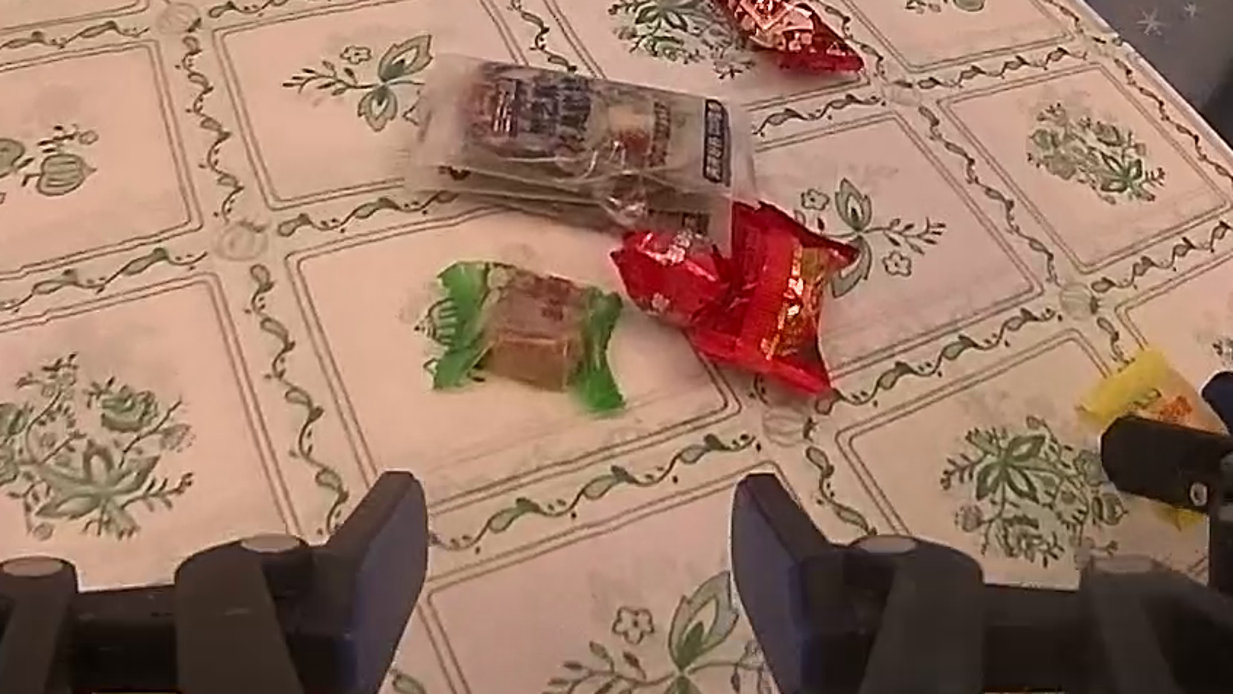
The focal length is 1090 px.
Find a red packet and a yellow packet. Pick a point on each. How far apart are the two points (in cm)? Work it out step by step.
Red packet: at (745, 306), depth ≈ 24.5 cm
Yellow packet: at (1141, 387), depth ≈ 25.4 cm
Difference in the image plane ≈ 11.1 cm
Depth difference = 25.4 − 24.5 = 0.9 cm
Total distance = √(difference in the image plane² + depth difference²) = √(11.1² + 0.9²) = 11.1 cm
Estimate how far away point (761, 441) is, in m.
0.24
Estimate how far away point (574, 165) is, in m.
0.26
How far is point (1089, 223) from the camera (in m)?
0.30
